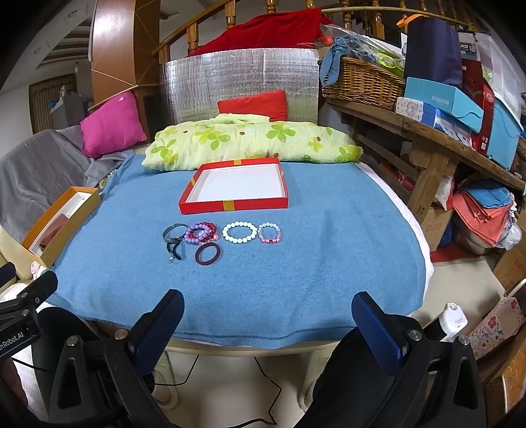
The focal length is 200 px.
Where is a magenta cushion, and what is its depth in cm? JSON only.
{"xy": [112, 128], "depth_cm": 72.3}
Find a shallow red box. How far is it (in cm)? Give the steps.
Location: (240, 184)
Edges: (185, 188), (285, 182)
Span in the image = √((285 − 185)² + (188 − 182)²) = 100 px
Real span ≈ 28.6 cm
Distance from the camera = focal length × real span / span in the image = 200 × 28.6 / 100 = 57.2 cm
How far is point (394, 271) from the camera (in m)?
0.349
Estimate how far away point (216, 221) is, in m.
0.444
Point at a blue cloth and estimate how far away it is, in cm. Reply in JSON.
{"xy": [347, 241], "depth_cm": 39.1}
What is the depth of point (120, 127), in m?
0.747
